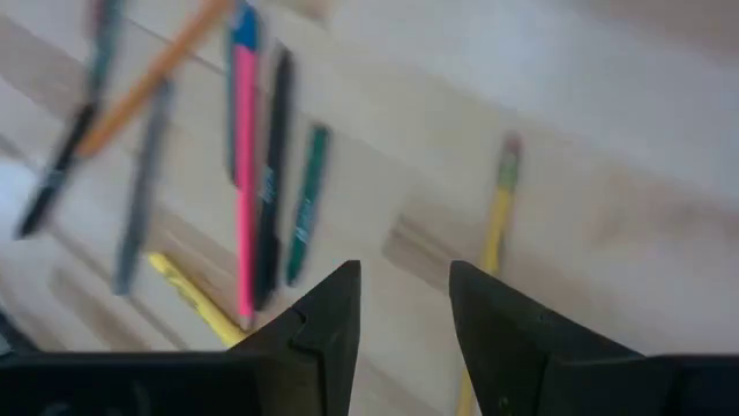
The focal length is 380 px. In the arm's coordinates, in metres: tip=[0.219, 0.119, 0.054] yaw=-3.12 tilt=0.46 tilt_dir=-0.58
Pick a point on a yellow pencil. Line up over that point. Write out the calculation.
Yellow pencil: pixel (493, 237)
Where the gripper would land: (451, 235)
Offset right in the picture ≈ 0.019 m
Offset up in the picture ≈ 0.001 m
Picture right, in the arm's axes = (cos(yaw), sin(yaw)) = (cos(-3.12), sin(-3.12)) = (-1.000, -0.022)
Picture up, in the arm's axes = (-sin(yaw), cos(yaw)) = (0.022, -1.000)
Move = offset right × picture right + offset up × picture up = 0.019 × (-1.000, -0.022) + 0.001 × (0.022, -1.000) = (-0.019, -0.001) m
Target = tip + move = (0.219, 0.119) + (-0.019, -0.001) = (0.200, 0.118) m
Distance to move = √((-0.019)² + (-0.001)²) = 0.019 m
Lined up already (within 0.02 m)? 0.019 < 0.02, so yes
